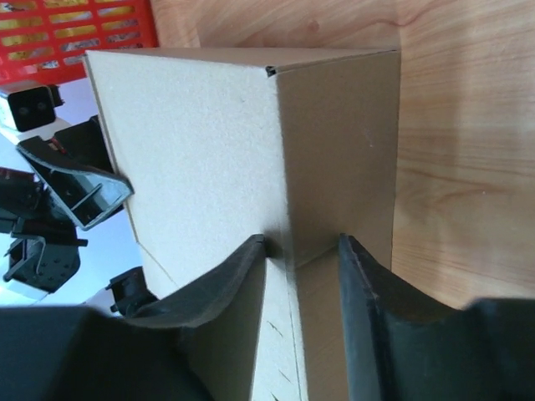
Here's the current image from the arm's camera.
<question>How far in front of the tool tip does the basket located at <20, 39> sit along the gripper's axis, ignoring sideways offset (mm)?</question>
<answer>287 mm.</answer>
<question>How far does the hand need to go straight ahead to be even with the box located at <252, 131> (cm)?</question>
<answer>1.8 cm.</answer>
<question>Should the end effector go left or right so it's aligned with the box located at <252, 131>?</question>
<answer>Left.</answer>
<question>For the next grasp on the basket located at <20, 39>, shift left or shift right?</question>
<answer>Left.</answer>
